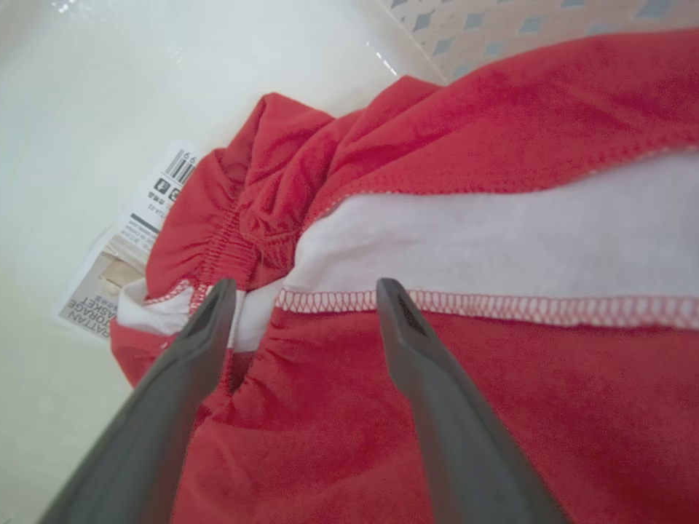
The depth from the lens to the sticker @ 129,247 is 131mm.
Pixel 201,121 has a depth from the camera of 139mm.
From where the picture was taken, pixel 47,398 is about 128mm away.
